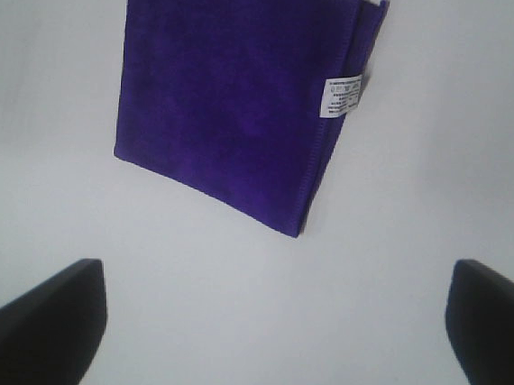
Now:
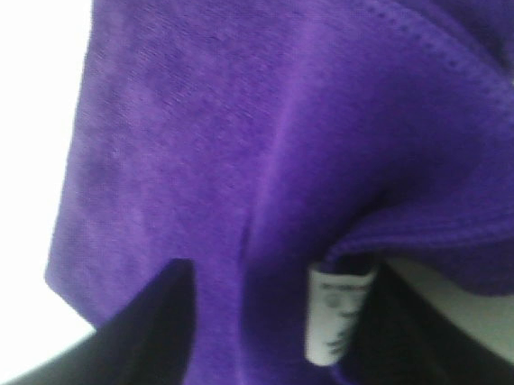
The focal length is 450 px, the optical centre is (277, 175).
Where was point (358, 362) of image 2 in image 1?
moved
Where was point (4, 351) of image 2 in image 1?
[49, 186]
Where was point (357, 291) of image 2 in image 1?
moved
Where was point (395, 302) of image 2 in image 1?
on the gripper
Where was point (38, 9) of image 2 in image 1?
[93, 3]
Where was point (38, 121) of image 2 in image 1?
[88, 54]
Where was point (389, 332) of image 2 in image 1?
on the gripper
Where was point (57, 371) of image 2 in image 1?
on the gripper
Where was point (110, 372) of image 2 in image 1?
on the gripper
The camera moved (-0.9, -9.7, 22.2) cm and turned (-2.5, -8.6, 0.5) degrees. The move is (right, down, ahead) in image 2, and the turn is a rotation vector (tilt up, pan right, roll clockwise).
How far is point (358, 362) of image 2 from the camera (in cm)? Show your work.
In image 1: it moved, so can't triangulate
Depth by eye ≈ 11.4 cm
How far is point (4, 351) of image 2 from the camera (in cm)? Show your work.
In image 1: (49, 186)
Lens distortion: small
Corrected for the turn = (49, 186) rotated by (2.5, 8.6, -0.5) degrees = (128, 168)
Disparity in y = 168 − 351 = -183 px
Pixels from centre = 168 − 175 = -7 px
Depth = (focal length × move down − pixels from centre × move ahead) / disparity = (450 × (-9.7) − (-7) × 22.2) / (-183) = (-4365 − (-155.4)) / (-183) = -4209.6 / (-183) = 23.0 cm
